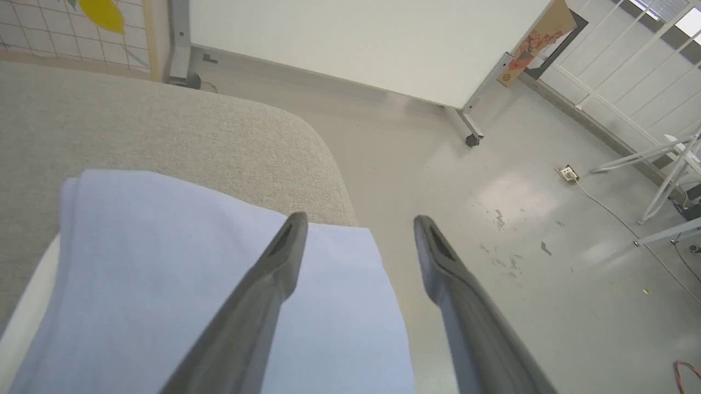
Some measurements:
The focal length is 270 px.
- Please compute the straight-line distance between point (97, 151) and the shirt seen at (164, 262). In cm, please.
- 13.5 cm.
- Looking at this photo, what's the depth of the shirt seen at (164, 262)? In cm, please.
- 14.6 cm.
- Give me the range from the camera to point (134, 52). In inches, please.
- 24.5 in.
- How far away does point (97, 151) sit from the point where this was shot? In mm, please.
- 206 mm.
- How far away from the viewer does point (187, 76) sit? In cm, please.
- 74.2 cm.
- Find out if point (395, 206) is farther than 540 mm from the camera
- Yep.
